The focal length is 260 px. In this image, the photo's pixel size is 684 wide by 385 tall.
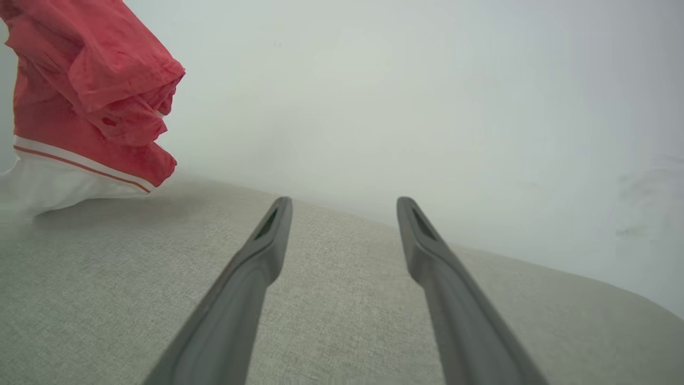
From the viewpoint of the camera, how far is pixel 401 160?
1.793ft

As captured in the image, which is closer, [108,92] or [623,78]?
[108,92]

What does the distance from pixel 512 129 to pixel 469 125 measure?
0.241ft

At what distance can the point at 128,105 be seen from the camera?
269 mm

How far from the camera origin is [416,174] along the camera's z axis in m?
0.548

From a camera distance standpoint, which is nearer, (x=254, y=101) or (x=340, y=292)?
(x=340, y=292)

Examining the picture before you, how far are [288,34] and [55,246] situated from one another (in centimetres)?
50.0

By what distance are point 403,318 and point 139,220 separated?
1.127 feet

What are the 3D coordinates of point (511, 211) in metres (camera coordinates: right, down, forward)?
(0.340, 0.044, 0.520)

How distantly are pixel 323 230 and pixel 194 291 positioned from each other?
176 millimetres

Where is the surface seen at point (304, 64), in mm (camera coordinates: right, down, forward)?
(-77, -259, 536)

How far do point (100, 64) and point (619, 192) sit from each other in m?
0.771

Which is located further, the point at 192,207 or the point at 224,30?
the point at 224,30

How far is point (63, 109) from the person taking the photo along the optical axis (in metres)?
0.275

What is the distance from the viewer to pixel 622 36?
0.384 metres

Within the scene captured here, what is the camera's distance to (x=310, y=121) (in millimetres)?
574

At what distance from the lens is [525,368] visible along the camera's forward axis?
50 millimetres

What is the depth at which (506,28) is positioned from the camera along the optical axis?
42.5 cm

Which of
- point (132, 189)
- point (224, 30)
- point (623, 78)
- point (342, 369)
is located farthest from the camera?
point (224, 30)

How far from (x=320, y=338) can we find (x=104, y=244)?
0.872ft

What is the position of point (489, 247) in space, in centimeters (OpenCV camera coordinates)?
(31.8, 12.4, 55.7)

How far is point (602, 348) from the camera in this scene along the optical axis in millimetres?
246

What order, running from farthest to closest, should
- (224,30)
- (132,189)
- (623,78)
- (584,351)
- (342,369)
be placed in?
(224,30)
(623,78)
(132,189)
(584,351)
(342,369)
